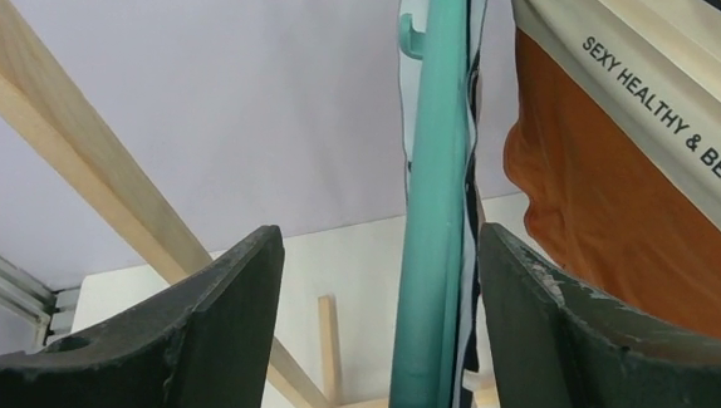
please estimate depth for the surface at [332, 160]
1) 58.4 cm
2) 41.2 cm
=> 1
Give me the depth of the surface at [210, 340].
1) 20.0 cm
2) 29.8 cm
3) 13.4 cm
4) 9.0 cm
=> 4
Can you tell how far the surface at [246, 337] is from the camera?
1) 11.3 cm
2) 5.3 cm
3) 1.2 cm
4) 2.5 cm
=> 1
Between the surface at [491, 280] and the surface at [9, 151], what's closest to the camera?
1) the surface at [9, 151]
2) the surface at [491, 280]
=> 2
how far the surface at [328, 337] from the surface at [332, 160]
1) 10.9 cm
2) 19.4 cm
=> 2
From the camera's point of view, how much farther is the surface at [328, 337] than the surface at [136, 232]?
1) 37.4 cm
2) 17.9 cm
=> 1
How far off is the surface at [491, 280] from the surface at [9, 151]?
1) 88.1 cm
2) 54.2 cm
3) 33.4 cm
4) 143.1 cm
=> 2
